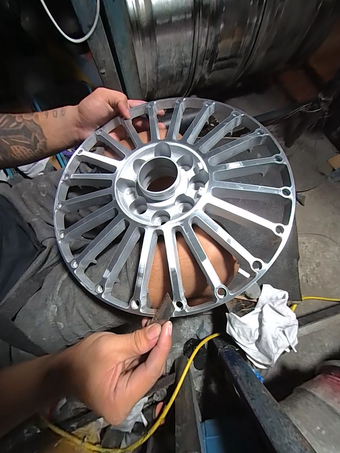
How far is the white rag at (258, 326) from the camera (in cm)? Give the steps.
Opposite edges: (231, 337), (287, 292)
Physical size ≈ 20.7 cm
Size in pixels = sqrt((287 - 231)^2 + (337 - 292)^2) = 72 px
Focal length ≈ 160 px
Depth = focal length * physical size / size in pixels = 160 * 20.7 / 72 = 46.0 cm
